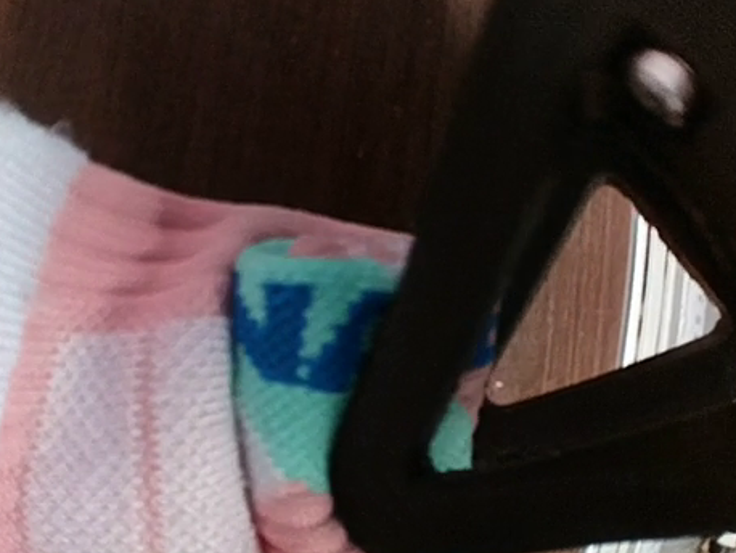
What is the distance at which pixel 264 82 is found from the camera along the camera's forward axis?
7.7 centimetres

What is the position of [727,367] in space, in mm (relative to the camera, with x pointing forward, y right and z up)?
(75, 60, -14)

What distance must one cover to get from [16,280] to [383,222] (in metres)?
0.060

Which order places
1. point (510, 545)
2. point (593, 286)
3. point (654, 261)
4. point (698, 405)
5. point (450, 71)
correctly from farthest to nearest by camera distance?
point (654, 261) > point (593, 286) > point (450, 71) > point (698, 405) > point (510, 545)

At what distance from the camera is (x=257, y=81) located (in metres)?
0.076

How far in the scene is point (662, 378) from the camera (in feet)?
0.264

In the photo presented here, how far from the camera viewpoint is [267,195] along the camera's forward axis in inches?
3.09

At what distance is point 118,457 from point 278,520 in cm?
2.2

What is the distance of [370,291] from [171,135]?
0.110ft

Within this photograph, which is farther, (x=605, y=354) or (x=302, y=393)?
(x=605, y=354)

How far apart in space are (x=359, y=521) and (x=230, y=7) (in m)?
0.074

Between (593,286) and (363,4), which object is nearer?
(363,4)

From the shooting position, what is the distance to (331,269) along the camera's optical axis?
0.067 m

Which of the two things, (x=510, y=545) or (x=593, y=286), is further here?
(x=593, y=286)

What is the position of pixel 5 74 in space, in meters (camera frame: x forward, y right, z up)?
(0.052, -0.042, 0.025)

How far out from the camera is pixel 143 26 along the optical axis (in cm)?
6.3

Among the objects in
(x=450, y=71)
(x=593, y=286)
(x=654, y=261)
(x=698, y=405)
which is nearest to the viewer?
(x=698, y=405)

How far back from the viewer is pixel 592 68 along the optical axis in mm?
38

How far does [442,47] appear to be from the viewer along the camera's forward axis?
0.104 meters

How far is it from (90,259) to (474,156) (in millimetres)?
47

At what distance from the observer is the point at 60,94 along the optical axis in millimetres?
57

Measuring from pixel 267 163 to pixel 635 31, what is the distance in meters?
0.055

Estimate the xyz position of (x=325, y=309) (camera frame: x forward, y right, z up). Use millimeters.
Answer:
(66, -5, -4)
